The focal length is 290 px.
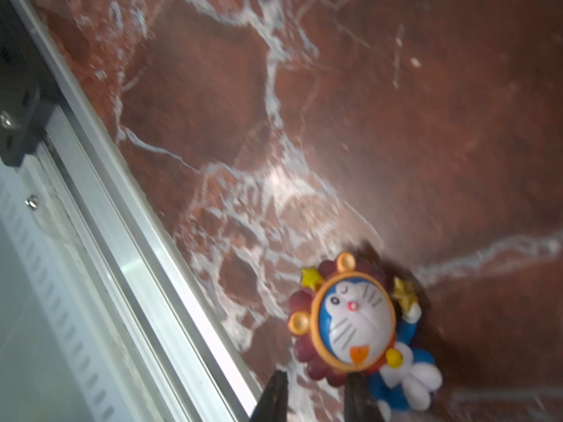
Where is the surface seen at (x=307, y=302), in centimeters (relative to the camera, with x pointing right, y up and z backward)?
(0.9, -2.8, -9.3)

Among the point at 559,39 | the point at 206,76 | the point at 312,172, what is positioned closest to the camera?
the point at 559,39

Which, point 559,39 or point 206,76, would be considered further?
point 206,76

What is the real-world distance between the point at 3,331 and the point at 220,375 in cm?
22.9

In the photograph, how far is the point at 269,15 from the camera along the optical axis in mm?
121

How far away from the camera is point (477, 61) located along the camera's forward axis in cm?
8.4

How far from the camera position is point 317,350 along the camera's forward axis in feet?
0.282

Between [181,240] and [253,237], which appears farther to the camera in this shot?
[181,240]

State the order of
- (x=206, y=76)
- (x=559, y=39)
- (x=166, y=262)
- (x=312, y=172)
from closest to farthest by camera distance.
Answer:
1. (x=559, y=39)
2. (x=312, y=172)
3. (x=206, y=76)
4. (x=166, y=262)

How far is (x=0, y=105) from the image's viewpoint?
218mm

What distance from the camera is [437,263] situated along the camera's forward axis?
0.093m

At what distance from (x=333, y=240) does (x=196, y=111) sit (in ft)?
0.289

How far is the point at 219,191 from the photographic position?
0.140m

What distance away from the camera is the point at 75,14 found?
0.188 meters

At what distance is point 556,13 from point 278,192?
10.2cm

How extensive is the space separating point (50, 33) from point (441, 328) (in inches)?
10.58

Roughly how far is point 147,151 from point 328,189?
105 millimetres

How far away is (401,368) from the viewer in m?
0.085

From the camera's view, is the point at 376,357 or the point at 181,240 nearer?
the point at 376,357

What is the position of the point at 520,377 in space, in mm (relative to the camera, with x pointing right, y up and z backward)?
(75, -49, -82)

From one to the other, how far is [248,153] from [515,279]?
10.8 centimetres

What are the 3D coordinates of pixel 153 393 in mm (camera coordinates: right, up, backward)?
(-71, -96, -170)

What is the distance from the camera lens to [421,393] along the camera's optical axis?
0.084m
